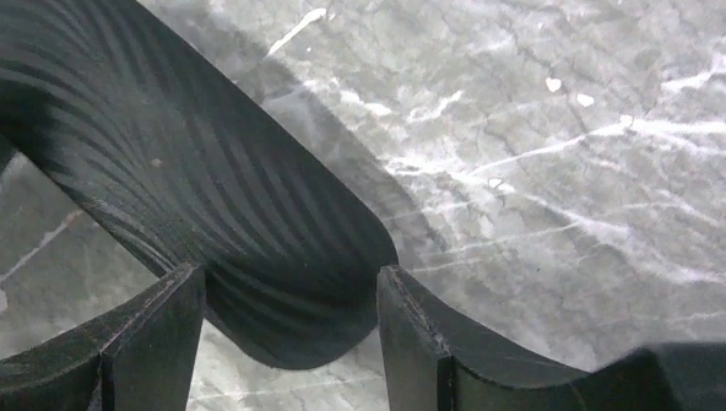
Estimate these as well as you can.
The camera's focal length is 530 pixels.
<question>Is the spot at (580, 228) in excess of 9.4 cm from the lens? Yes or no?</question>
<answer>yes</answer>
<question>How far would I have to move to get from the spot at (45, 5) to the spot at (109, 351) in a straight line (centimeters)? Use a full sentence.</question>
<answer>A straight line from the spot at (45, 5) to the spot at (109, 351) would be 12.6 cm long.</answer>
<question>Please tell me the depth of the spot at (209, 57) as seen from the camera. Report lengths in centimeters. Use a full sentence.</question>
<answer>From where the picture was taken, the spot at (209, 57) is about 19.6 cm away.</answer>
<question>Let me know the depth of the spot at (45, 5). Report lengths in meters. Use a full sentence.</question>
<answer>From the lens, the spot at (45, 5) is about 0.154 m away.</answer>
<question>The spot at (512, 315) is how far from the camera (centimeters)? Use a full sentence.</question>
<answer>The camera sees the spot at (512, 315) at a depth of 17.9 cm.</answer>
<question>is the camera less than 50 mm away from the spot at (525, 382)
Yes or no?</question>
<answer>no</answer>
